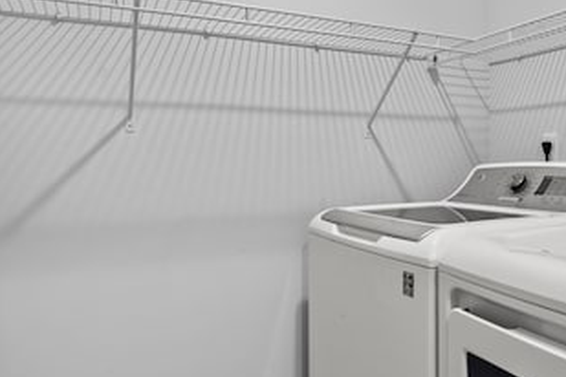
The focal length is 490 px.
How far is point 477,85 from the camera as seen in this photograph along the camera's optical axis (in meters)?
1.97

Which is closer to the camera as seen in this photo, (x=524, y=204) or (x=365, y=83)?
(x=524, y=204)

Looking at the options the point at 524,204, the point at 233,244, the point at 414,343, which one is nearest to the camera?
the point at 414,343

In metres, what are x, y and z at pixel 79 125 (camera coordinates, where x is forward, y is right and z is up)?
(1.52, -0.55, 0.18)

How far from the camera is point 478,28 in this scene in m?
1.97

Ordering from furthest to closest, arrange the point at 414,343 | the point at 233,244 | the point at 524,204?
the point at 233,244 → the point at 524,204 → the point at 414,343

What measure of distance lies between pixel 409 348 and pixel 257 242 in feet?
2.49

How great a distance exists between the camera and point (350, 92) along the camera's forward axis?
1.77 meters

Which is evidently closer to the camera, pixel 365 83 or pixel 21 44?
pixel 21 44

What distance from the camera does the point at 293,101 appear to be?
1701mm

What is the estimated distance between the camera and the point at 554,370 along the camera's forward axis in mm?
649

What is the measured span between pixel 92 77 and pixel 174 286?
66 cm

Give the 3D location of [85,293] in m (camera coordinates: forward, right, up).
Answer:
(1.55, -0.53, -0.29)

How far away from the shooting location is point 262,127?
1.68 m

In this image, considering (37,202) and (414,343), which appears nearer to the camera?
(414,343)

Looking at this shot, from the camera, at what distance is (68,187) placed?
4.98 ft

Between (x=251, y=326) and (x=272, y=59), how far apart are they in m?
0.89

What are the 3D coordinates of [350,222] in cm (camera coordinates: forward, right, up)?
(134, 20, -9)

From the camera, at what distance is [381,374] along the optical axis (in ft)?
3.76

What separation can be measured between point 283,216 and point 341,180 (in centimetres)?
25

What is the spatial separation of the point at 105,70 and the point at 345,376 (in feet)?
3.60

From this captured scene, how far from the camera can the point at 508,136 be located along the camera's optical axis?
6.11ft

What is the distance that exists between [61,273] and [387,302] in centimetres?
93
